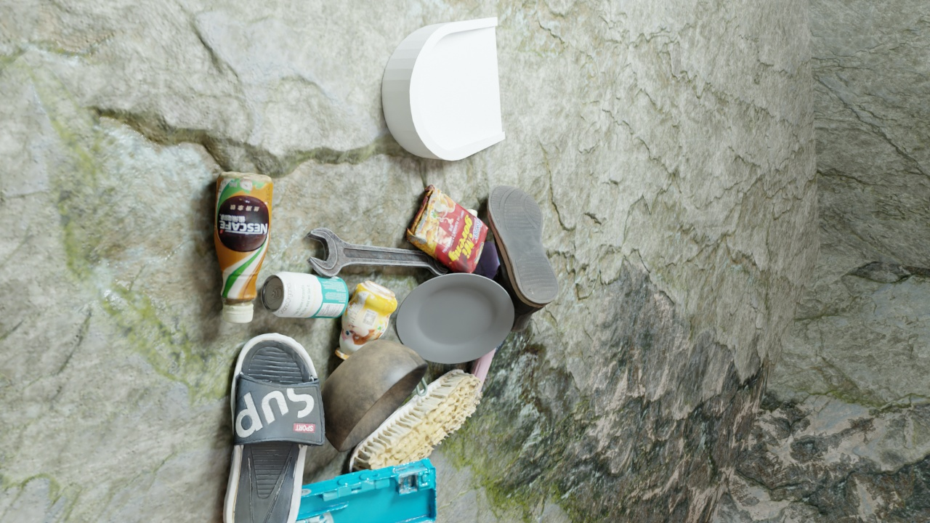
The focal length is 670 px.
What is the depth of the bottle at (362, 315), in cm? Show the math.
Edge pixels: (379, 284), (343, 359)
Actual size parallel to the image plane: about 11.3 cm
Size in pixels = sqrt((379 - 343)^2 + (359 - 284)^2) = 83 px
Depth = focal length * actual size / size in pixels = 670 * 11.3 / 83 = 91.2 cm
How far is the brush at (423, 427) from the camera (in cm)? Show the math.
Edge pixels: (350, 471), (463, 372)
Actual size parallel to the image plane: about 23.3 cm
Size in pixels = sqrt((463 - 350)^2 + (471 - 372)^2) = 150 px
Depth = focal length * actual size / size in pixels = 670 * 23.3 / 150 = 104.1 cm
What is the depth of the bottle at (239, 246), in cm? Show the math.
Edge pixels: (246, 173), (235, 323)
Actual size parallel to the image plane: about 16.7 cm
Size in pixels = sqrt((246 - 235)^2 + (323 - 173)^2) = 150 px
Depth = focal length * actual size / size in pixels = 670 * 16.7 / 150 = 74.6 cm
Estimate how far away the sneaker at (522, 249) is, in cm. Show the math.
Edge pixels: (496, 186), (527, 323)
Actual size parallel to the image plane: about 22.6 cm
Size in pixels = sqrt((527 - 496)^2 + (323 - 186)^2) = 140 px
Depth = focal length * actual size / size in pixels = 670 * 22.6 / 140 = 108.2 cm
